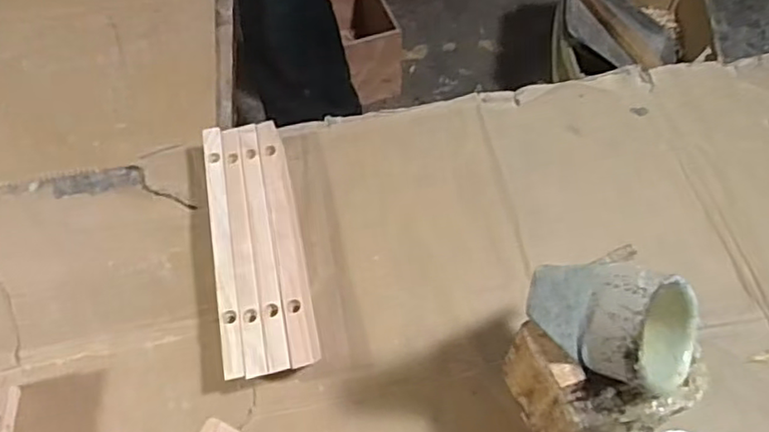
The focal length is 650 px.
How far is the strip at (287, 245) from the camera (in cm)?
66.9
